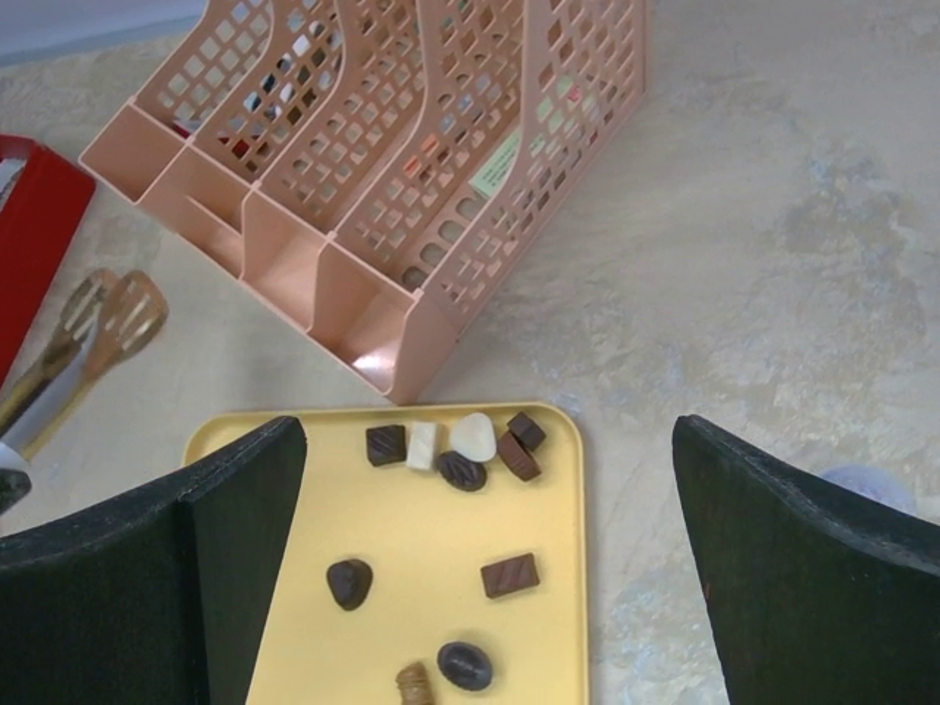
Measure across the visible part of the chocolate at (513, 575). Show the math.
Real size ≈ 3.5 cm
Endpoints: (484, 584), (536, 568)
Size in pixels = √((536 - 484)² + (584 - 568)²) = 54 px
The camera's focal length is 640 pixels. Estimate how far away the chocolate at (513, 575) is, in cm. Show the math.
Depth = focal length × real size / size in pixels = 640 × 3.5 / 54 = 41.5 cm
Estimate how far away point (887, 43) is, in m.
0.474
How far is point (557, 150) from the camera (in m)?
0.438
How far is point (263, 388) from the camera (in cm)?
50.6
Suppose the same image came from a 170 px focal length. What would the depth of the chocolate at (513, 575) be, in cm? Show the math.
Depth = focal length × real size / size in pixels = 170 × 3.5 / 54 = 11.0 cm
